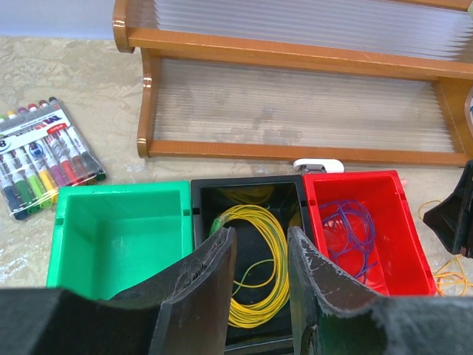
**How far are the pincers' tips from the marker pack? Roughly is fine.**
approx. 367 mm

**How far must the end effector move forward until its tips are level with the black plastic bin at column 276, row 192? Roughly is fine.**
approx. 156 mm

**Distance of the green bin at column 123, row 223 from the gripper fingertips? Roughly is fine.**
approx. 279 mm

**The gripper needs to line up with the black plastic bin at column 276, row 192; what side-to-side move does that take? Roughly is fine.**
right 6 mm

